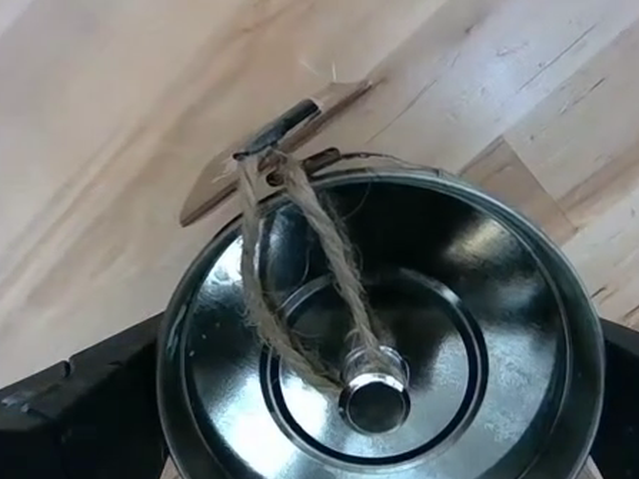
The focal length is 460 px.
| real distance the spot at column 268, row 298 to the spot at column 202, row 372 | 2.1 centimeters |
| the spot at column 369, row 95 depth estimate | 16.1 centimeters |
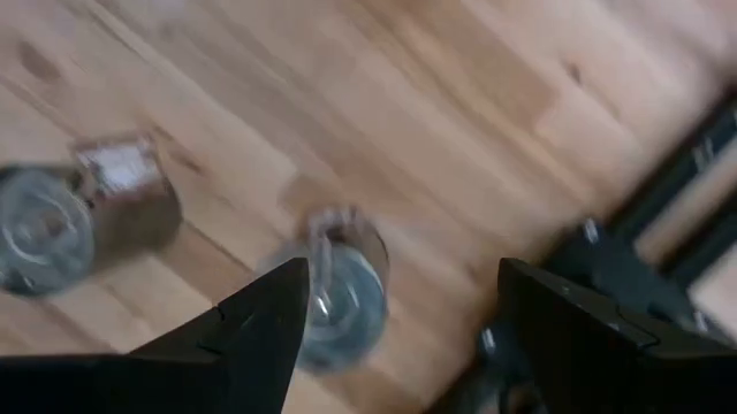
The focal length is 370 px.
| real distance the spot at column 514, row 139 to the spot at column 249, row 76 | 20.8 centimeters |
| the spot at column 516, row 296 depth estimate | 9.5 centimeters |
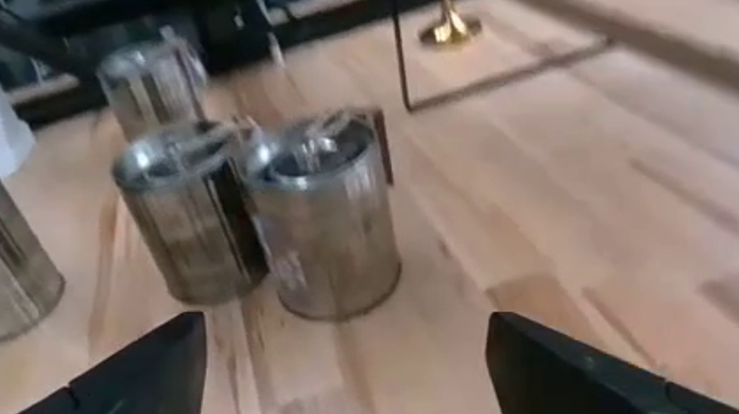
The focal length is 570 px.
| real distance the spot at column 140, row 214 to the spot at column 484, row 76 | 35.0 centimeters |
| the spot at column 690, row 277 depth estimate | 31.1 centimeters |
